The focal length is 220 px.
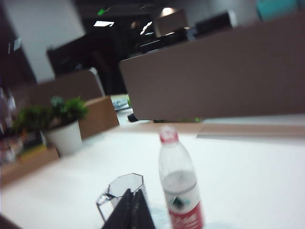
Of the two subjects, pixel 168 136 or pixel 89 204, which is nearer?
pixel 168 136

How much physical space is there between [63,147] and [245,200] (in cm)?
78.7

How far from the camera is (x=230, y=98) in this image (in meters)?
0.820

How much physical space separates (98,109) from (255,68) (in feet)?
2.557

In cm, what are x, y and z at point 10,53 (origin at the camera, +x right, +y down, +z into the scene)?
(-280.5, -116.7, 421.6)

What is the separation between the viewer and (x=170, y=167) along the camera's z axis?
35.9cm

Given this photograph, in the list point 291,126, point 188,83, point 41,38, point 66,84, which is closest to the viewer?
point 291,126

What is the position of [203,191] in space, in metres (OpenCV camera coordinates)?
(0.117, 0.190, 0.529)

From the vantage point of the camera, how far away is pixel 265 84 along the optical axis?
72.6cm

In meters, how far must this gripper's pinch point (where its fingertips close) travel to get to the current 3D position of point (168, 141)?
0.269

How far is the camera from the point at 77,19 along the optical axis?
4.875 m

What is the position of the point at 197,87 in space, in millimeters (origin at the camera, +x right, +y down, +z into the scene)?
(172, -106, 873)

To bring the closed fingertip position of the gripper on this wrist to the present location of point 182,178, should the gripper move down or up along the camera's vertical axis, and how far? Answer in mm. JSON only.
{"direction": "down", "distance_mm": 70}

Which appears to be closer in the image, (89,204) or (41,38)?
(89,204)

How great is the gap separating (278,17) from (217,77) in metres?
0.261

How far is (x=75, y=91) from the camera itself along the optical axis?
4.839 ft

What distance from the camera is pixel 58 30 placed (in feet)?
15.337

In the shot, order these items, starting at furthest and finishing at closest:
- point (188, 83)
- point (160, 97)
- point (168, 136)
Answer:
point (160, 97) > point (188, 83) > point (168, 136)

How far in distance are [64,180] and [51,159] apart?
9.20 inches

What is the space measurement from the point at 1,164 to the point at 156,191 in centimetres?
76.6

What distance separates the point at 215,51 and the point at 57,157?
2.606ft

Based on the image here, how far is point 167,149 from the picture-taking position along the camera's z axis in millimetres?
365

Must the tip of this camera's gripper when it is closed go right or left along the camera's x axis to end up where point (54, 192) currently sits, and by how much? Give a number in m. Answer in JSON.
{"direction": "left", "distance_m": 0.319}

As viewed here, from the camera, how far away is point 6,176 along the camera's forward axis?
33.44 inches

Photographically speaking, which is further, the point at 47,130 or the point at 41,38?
the point at 41,38

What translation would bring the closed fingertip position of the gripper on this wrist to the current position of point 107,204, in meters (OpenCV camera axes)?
(-0.117, 0.202, 0.479)

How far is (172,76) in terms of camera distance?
0.913 metres
